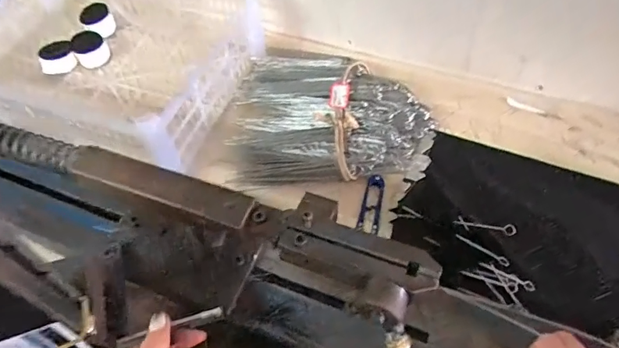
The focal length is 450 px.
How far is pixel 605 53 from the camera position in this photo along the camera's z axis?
581mm

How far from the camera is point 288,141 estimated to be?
0.563m

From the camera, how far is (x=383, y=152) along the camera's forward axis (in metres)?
0.542

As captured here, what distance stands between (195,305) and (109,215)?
13.9cm

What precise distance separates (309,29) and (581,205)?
44.1 centimetres

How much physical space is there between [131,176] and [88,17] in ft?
1.497

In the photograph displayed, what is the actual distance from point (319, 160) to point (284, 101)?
0.364ft

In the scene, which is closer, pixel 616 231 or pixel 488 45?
pixel 616 231

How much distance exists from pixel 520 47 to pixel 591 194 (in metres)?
0.214

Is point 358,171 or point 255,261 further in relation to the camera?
point 358,171

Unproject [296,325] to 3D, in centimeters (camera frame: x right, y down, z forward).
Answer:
(-1.2, 14.0, 41.5)

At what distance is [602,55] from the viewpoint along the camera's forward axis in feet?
1.910

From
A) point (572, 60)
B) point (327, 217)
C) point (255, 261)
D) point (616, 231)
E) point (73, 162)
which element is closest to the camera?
point (327, 217)

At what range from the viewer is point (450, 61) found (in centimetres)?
65.1

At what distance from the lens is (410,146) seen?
56.4 cm

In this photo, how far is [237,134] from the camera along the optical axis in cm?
59.0

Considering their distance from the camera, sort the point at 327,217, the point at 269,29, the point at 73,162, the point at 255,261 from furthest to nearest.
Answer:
the point at 269,29 > the point at 255,261 > the point at 73,162 > the point at 327,217

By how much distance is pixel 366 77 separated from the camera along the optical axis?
0.611m

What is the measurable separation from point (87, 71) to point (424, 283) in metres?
0.593

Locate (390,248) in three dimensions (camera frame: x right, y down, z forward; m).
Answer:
(0.059, 0.054, 0.326)

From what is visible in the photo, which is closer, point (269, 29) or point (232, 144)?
point (232, 144)

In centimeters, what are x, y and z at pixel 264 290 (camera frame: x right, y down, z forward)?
(-4.3, 11.2, 42.9)

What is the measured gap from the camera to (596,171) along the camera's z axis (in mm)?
563
